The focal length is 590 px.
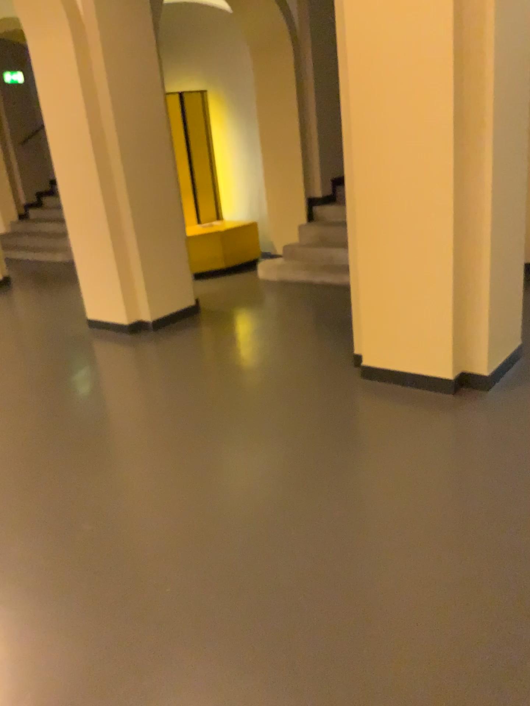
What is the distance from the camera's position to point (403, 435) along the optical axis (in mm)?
2828

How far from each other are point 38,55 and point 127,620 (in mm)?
4065

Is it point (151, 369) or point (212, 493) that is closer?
point (212, 493)

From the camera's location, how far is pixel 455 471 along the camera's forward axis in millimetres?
2492

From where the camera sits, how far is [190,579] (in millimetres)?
2045

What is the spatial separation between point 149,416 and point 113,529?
102cm

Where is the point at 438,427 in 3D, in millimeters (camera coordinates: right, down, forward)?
(845, 397, 2869)

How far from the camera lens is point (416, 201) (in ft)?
9.71

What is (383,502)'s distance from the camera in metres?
2.34

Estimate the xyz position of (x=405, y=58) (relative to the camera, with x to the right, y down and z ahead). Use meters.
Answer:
(0.66, -1.35, 2.78)

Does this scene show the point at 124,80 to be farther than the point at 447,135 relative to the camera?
Yes

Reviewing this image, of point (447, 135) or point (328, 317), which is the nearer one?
point (447, 135)

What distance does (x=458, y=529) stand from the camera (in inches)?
84.5

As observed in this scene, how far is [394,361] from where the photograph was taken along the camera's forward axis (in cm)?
336

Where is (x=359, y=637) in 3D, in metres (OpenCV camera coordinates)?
(0.28, 0.86, 1.74)

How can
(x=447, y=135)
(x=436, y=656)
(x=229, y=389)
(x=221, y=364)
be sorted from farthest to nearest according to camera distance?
(x=221, y=364), (x=229, y=389), (x=447, y=135), (x=436, y=656)

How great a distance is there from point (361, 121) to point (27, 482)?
2.41m

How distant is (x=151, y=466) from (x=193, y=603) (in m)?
0.96

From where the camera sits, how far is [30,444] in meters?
3.16

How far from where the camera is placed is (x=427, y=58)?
2.72 metres

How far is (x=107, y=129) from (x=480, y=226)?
285 centimetres

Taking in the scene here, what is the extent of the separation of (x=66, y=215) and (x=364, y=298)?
276 cm

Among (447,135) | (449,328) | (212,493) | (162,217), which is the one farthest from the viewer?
(162,217)
